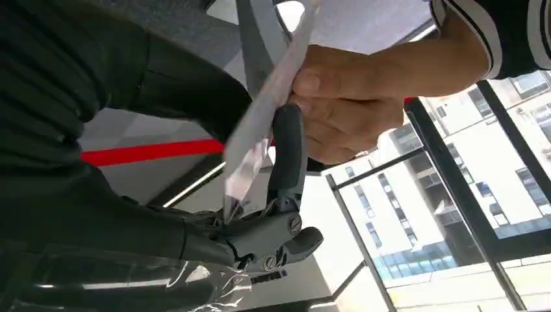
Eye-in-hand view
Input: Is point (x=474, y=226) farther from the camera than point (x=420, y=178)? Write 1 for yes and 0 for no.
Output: 0
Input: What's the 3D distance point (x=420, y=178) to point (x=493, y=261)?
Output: 1.06 meters
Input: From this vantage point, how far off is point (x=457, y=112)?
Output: 2.96 meters
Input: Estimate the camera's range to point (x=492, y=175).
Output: 2.78 meters
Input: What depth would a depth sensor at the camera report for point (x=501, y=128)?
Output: 2.72 meters
